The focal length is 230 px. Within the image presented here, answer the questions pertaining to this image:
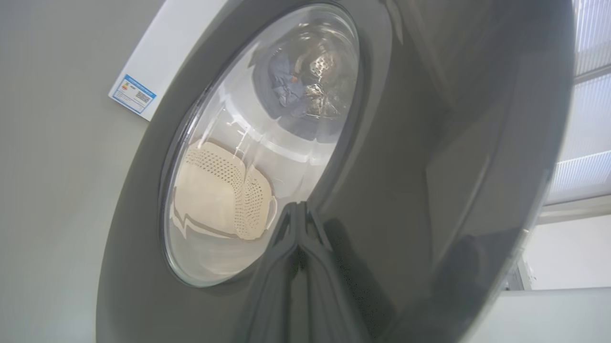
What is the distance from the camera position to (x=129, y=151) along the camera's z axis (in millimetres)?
549

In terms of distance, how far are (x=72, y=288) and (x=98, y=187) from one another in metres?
0.198

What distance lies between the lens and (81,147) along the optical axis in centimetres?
47.9

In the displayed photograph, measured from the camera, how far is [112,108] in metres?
0.545

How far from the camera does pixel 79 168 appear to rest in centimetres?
46.8

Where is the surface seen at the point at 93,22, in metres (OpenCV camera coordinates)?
(-0.530, -0.365, 0.549)

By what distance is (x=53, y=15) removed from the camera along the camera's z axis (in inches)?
19.50

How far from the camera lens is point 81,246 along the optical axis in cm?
43.3

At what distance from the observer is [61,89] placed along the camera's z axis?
477mm

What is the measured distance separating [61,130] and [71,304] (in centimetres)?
34.4

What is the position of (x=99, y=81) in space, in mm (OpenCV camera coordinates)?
(-493, -205, 534)

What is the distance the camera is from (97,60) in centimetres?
54.0

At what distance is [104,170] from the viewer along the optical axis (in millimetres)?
500

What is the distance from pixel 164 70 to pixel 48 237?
375 millimetres

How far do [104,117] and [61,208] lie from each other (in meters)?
0.222

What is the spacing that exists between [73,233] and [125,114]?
0.293m

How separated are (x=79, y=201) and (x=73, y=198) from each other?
1.2 centimetres

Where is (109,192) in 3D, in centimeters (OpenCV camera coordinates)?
(-42.8, 5.5, 49.5)
